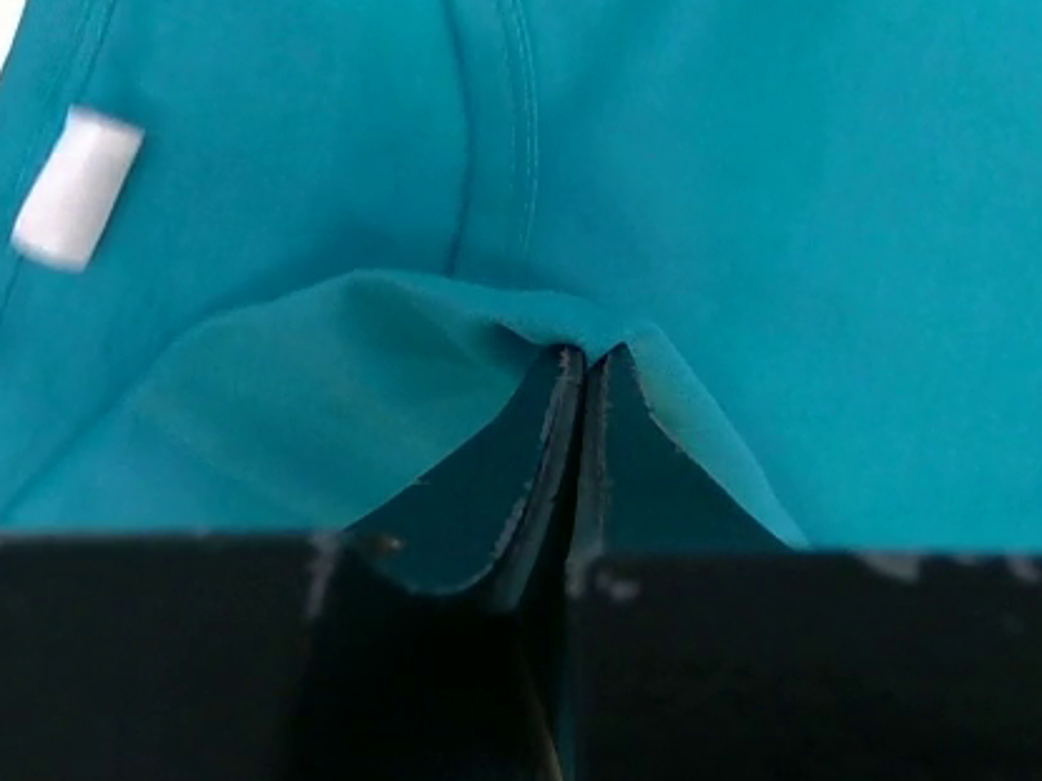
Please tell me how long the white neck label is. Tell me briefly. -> The overall length of the white neck label works out to 29 mm.
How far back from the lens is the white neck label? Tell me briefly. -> The white neck label appears at a camera distance of 176 mm.
